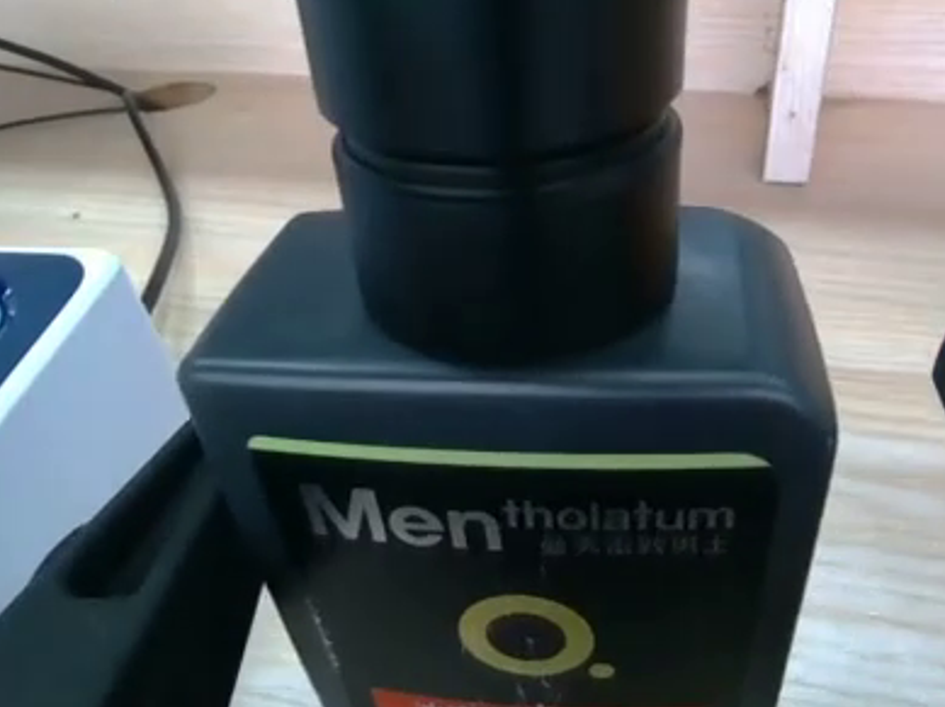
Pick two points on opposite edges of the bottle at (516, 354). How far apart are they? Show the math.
True size: about 5.8 cm
Opposite edges: (214, 317), (829, 394)
Size in pixels = sqrt((829 - 214)^2 + (394 - 317)^2) = 620 px
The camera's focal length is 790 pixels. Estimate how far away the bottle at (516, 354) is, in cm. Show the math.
Depth = focal length * true size / size in pixels = 790 * 5.8 / 620 = 7.4 cm
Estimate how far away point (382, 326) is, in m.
0.07
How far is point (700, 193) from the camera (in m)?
0.32
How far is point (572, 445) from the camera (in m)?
0.07
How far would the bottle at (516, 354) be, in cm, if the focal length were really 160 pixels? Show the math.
Depth = focal length * true size / size in pixels = 160 * 5.8 / 620 = 1.5 cm
